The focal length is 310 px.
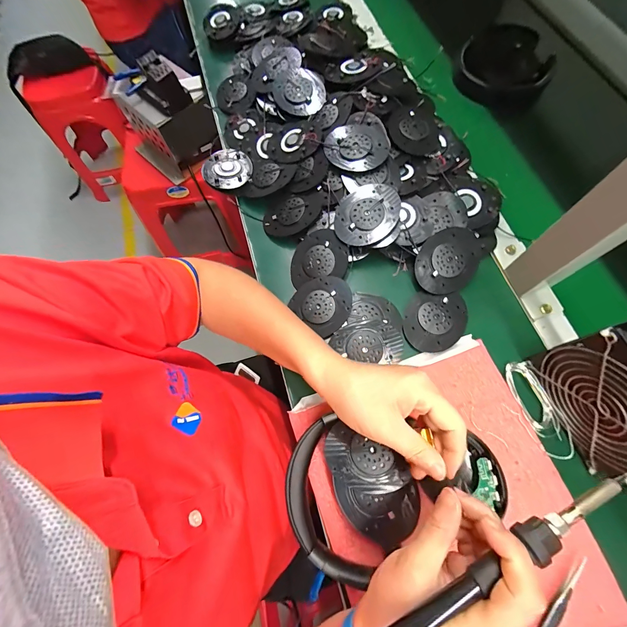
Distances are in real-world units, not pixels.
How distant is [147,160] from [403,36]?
0.753m

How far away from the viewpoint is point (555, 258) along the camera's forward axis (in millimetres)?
306

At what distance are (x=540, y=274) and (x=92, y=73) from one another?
140.3cm

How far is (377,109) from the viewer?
420 mm

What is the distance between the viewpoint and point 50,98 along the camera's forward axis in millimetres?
1008

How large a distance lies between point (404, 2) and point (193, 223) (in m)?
1.037

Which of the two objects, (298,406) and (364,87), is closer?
(298,406)

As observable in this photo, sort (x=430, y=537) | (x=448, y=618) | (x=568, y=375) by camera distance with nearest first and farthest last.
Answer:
(x=448, y=618)
(x=430, y=537)
(x=568, y=375)

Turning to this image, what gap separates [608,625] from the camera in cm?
26.4

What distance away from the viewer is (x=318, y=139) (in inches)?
16.33

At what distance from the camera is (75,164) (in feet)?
4.030

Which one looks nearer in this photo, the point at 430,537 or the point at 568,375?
the point at 430,537

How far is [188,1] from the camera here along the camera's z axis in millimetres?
654

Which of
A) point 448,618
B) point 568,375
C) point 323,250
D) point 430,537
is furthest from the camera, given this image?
point 323,250

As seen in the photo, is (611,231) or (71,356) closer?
(71,356)

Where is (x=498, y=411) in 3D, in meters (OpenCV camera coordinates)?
(0.196, 0.103, 0.322)

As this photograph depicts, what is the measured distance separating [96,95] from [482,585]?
146.5 cm

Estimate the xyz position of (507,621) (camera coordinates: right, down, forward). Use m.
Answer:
(0.106, 0.168, 0.166)

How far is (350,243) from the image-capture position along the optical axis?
37.3cm

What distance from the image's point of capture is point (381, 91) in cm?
43.1

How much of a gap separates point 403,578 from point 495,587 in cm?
5.2

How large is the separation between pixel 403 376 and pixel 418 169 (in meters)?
0.302

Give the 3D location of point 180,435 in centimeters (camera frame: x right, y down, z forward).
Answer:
(-11.1, 10.1, 25.4)
